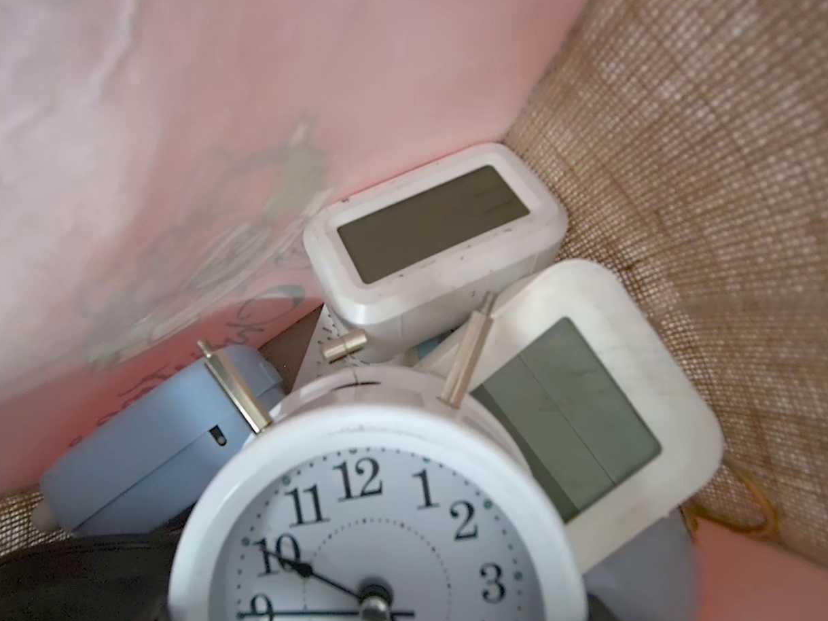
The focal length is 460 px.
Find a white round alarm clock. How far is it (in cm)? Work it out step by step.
Location: (380, 594)
Edges: (170, 580), (580, 576)
Span in pixels = sqrt((580 - 170)**2 + (580 - 576)**2) = 410 px
True span ~ 6.9 cm
Distance = focal length * true span / span in pixels = 460 * 6.9 / 410 = 7.7 cm
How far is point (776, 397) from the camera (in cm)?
12.8
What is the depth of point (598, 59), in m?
0.12
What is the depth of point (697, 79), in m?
0.10
